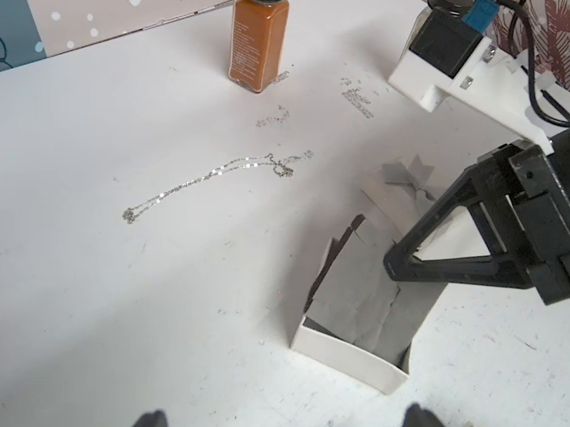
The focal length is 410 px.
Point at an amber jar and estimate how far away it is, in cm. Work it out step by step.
Location: (259, 6)
Endpoints: (233, 23), (284, 31)
Size in the image = sqrt((284 - 233)^2 + (31 - 23)^2) = 52 px
Real size ≈ 4.9 cm
Depth = focal length * real size / size in the image = 410 * 4.9 / 52 = 38.6 cm
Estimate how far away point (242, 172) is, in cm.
36.2
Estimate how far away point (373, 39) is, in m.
0.543
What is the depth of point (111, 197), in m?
0.322
